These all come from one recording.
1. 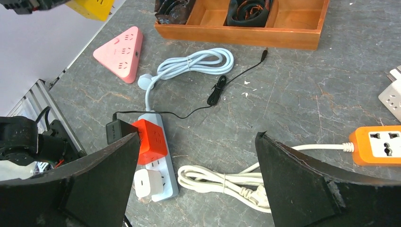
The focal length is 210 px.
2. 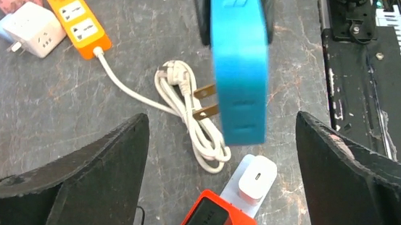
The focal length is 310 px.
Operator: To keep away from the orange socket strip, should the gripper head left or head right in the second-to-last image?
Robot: Left
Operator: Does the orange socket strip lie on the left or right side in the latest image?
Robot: Left
